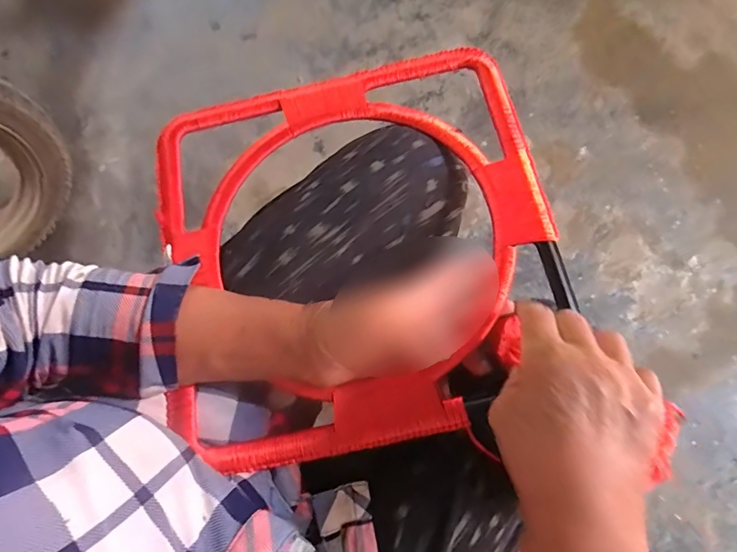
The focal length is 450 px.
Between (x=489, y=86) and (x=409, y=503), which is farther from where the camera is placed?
(x=489, y=86)

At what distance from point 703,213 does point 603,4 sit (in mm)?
516

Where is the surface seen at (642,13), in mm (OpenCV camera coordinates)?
(593, -569, 973)

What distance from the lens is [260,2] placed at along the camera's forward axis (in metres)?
1.091

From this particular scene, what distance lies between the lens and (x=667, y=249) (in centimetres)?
81.4

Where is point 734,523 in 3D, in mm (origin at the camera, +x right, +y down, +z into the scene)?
(554, 376, 680)

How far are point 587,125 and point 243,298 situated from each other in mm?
798

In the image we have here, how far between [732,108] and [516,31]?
1.504ft

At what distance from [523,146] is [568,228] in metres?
0.495

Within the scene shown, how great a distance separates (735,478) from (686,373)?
165mm

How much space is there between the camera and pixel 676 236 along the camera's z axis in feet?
2.697

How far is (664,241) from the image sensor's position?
0.820 meters

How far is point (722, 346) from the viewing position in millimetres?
767

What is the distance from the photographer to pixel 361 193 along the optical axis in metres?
0.388

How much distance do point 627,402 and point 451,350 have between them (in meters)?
0.133

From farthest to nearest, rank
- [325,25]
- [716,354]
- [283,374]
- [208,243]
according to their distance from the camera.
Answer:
[325,25], [716,354], [208,243], [283,374]

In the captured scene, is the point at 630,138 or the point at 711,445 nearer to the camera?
the point at 711,445

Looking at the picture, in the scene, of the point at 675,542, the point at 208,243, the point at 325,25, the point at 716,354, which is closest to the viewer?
the point at 208,243

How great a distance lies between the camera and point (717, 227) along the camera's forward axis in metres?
0.826

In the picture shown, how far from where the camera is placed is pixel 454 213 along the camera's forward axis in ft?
1.377

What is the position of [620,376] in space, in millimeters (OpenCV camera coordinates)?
(144, 57, 257)

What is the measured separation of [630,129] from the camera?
0.891 metres

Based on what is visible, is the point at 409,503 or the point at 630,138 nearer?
the point at 409,503
